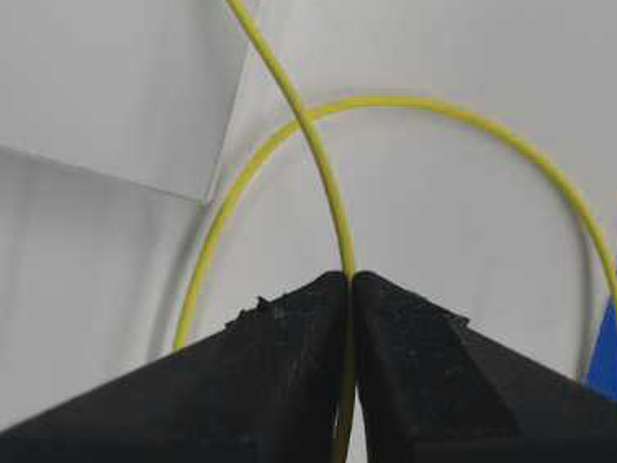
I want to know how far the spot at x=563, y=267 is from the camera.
0.220 m

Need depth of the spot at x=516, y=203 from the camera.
0.218 m

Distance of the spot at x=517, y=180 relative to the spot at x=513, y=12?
0.035 m

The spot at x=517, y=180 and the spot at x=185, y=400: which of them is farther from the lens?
The spot at x=517, y=180

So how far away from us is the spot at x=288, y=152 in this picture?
0.214 m

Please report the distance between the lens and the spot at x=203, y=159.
0.196 m

